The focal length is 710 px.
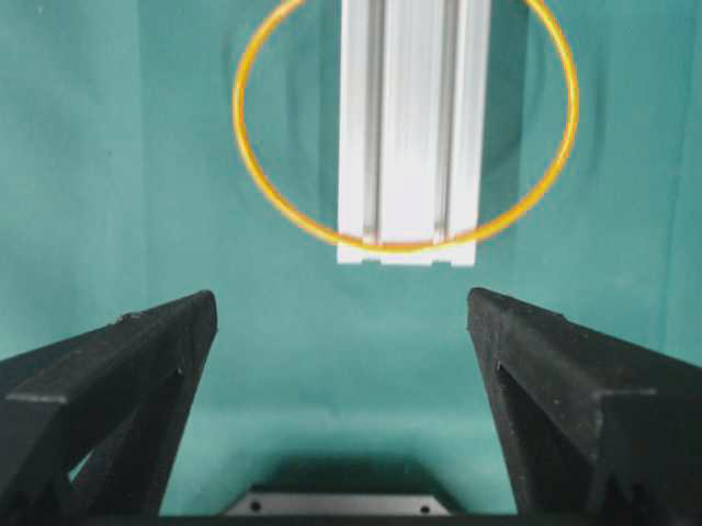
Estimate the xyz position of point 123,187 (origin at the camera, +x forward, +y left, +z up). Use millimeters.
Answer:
(342, 107, 41)

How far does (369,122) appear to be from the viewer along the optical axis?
1.025ft

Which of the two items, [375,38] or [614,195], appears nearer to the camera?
[375,38]

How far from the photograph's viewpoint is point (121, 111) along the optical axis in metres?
0.329

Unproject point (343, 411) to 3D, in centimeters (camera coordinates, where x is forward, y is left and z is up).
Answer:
(39.9, 0.1, -7.7)

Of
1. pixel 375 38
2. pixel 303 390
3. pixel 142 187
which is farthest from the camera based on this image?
pixel 303 390

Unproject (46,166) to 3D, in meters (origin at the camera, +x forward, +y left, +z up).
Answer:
(0.337, 0.142, 0.051)

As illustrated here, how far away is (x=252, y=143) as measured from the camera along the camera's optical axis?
1.109 ft

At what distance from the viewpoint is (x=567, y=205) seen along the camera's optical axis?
35.1cm

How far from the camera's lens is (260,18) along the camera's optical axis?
0.322m

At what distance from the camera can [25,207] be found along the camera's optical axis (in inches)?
13.49

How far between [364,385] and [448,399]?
0.047m

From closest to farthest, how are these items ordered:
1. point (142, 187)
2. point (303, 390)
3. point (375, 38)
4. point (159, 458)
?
point (159, 458) < point (375, 38) < point (142, 187) < point (303, 390)

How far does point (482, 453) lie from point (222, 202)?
0.660 ft

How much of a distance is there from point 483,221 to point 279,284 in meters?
0.110

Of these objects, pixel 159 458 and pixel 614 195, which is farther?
pixel 614 195

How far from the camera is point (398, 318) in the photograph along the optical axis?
38.1cm

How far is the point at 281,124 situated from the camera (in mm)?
333

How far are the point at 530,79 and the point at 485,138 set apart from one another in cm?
3.3

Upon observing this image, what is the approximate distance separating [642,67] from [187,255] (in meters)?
0.235

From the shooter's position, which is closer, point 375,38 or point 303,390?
point 375,38

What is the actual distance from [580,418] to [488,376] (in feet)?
0.169

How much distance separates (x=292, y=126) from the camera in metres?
0.333
